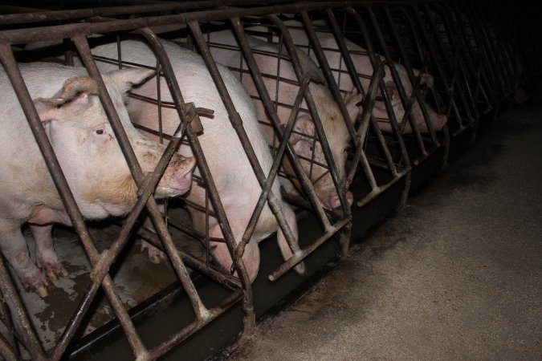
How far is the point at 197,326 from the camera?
84.6 inches

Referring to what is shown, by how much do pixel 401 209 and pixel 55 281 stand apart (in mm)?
2936

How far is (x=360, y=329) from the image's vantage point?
2.69 metres

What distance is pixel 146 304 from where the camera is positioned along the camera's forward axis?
288 centimetres

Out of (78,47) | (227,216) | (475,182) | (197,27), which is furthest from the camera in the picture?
(475,182)

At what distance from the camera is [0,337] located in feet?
6.23

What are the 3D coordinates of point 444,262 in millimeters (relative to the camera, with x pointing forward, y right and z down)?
(3344, 1311, 622)

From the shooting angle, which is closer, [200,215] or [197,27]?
[197,27]

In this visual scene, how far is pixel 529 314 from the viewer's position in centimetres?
288

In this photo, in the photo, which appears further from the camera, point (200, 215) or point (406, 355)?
point (200, 215)

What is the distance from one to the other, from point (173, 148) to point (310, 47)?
10.9 feet

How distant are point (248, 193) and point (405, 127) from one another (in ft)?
9.91

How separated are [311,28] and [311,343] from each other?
204 cm

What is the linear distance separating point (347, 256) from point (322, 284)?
0.41 meters

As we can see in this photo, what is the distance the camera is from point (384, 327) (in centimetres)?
271

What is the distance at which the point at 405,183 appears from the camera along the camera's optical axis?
4.05 metres

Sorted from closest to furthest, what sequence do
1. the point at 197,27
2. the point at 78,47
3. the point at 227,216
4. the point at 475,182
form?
the point at 78,47
the point at 197,27
the point at 227,216
the point at 475,182

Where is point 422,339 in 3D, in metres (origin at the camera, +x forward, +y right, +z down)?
(2.63, 0.90, 0.95)

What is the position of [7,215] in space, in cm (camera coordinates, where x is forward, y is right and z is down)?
(280, -167, 22)

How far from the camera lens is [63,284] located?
3.29 meters

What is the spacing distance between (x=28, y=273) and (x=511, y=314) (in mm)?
3299

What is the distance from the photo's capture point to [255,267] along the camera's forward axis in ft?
8.85
